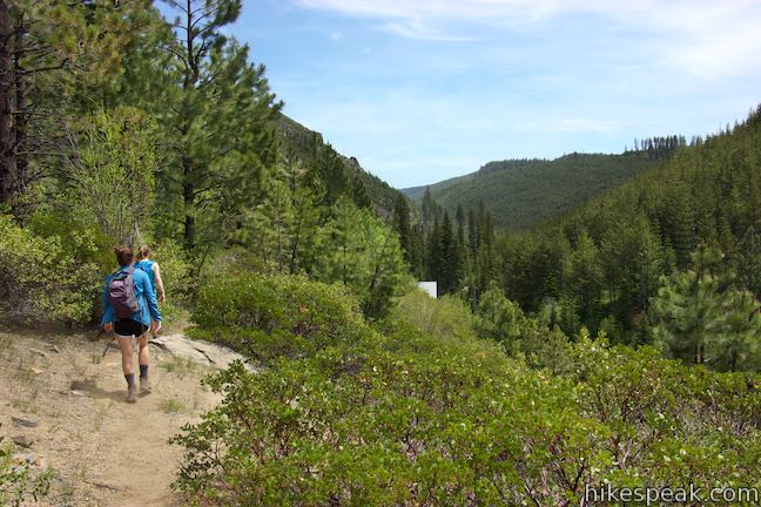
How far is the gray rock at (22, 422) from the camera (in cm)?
519.5
